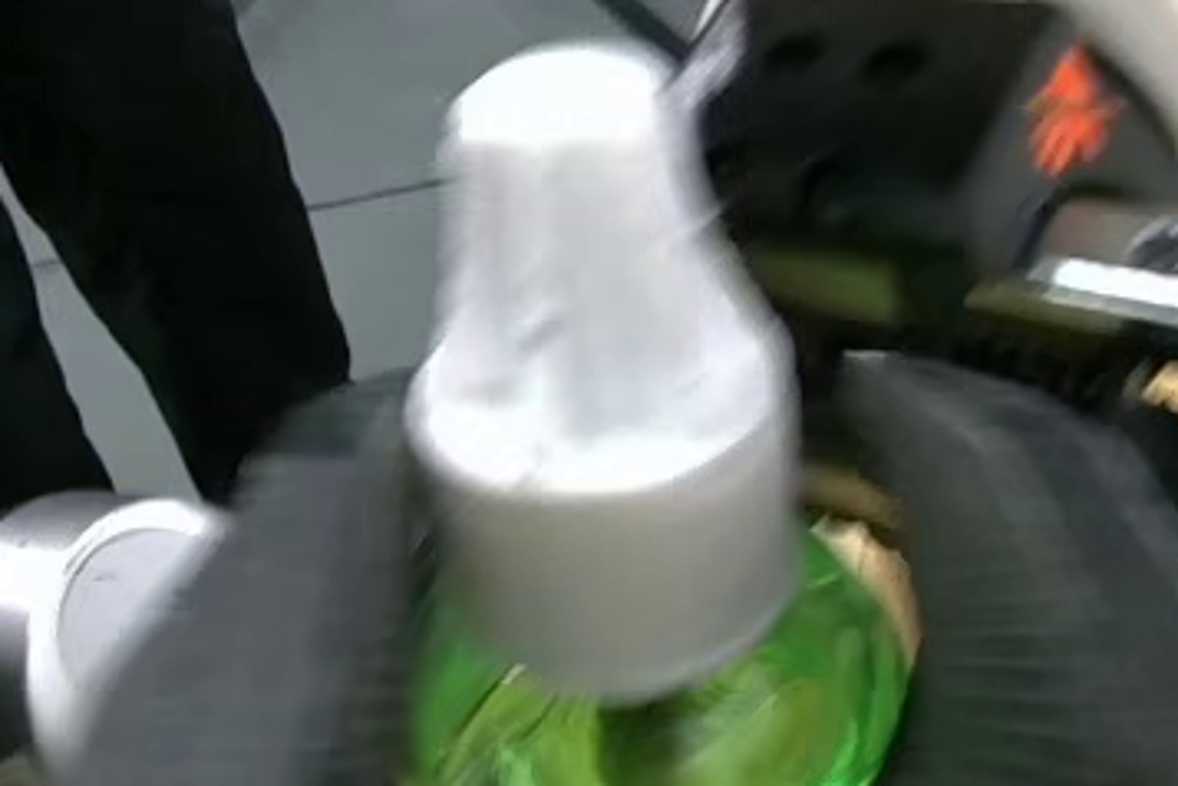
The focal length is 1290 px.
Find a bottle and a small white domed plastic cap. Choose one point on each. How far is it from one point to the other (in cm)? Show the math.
Bottle: at (661, 681), depth ≈ 9.6 cm
Small white domed plastic cap: at (602, 407), depth ≈ 8.7 cm
Difference in the image plane ≈ 2.2 cm
Depth difference = 9.6 - 8.7 = 0.9 cm
Distance = √(difference in the image plane² + depth difference²) = √(2.2² + 0.9²) = 2.4 cm
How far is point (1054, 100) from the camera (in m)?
0.115
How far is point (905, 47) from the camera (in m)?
0.118
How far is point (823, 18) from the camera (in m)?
0.122
